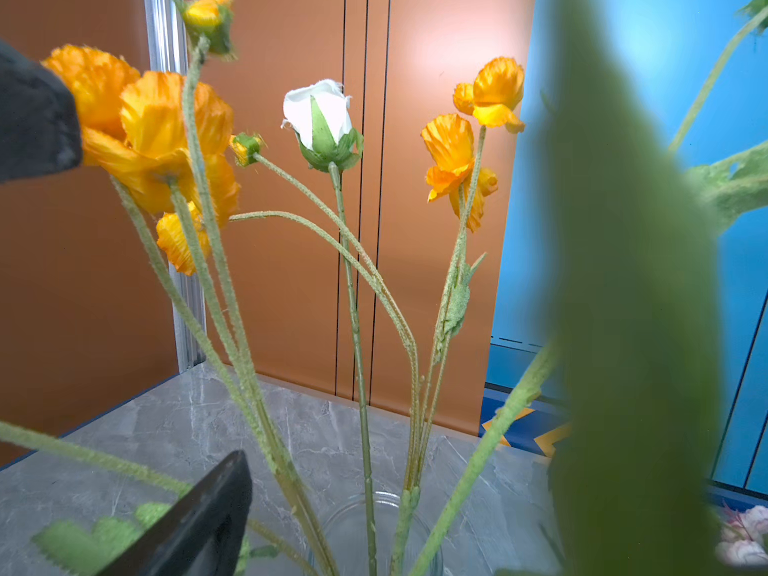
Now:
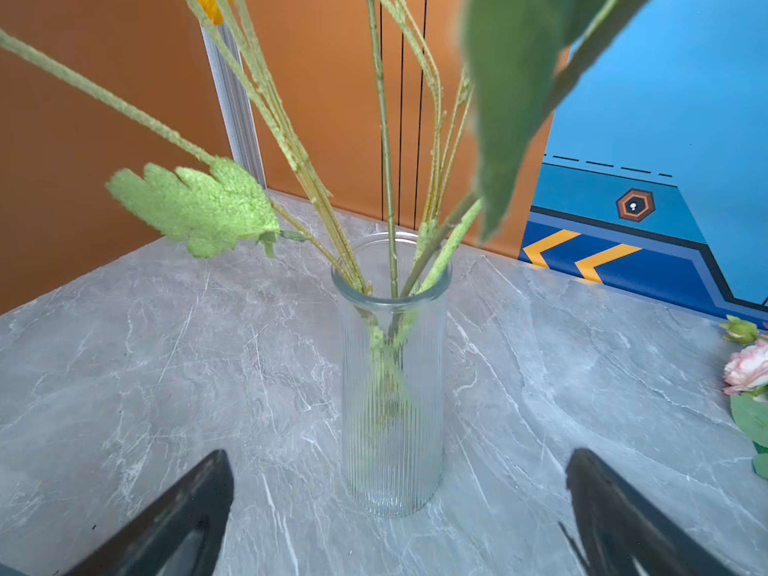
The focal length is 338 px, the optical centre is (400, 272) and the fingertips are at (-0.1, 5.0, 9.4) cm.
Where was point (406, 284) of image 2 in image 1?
[389, 571]
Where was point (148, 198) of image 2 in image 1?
[86, 552]
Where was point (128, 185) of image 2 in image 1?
[66, 536]
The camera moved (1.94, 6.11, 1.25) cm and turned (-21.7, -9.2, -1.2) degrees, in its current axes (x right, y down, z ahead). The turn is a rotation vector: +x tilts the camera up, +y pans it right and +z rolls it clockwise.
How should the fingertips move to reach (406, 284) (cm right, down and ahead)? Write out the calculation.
In image 1: (389, 571)
Lens distortion: small, but non-square pixels can throw off triangulation
Estimated depth ≈ 19.4 cm
Right of the camera = (x - centre x) * depth / focal length = (406 - 400) * 19.4 / 338 = 0.3 cm
Down from the camera = (y - centre y) * depth / focal length = (284 - 272) * 19.4 / 338 = 0.7 cm
From the fingertips = (right, down, depth) - fingertips = (0.3, 0.7, 19.4) - (-0.1, 5.0, 9.4) = (0.4, -4.3, 10.0) cm
Would closing now pinch that exact spot? no
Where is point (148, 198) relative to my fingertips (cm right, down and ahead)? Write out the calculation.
In image 1: (86, 552)
Lens distortion: small, but non-square pixels can throw off triangulation
Estimated depth ≈ 13.4 cm
Right of the camera ≈ -10.0 cm
Down from the camera ≈ -2.7 cm
From the fingertips = (right, down, depth) - fingertips = (-10.0, -2.7, 13.4) - (-0.1, 5.0, 9.4) = (-9.9, -7.7, 4.0) cm
Would closing now pinch that exact spot? no
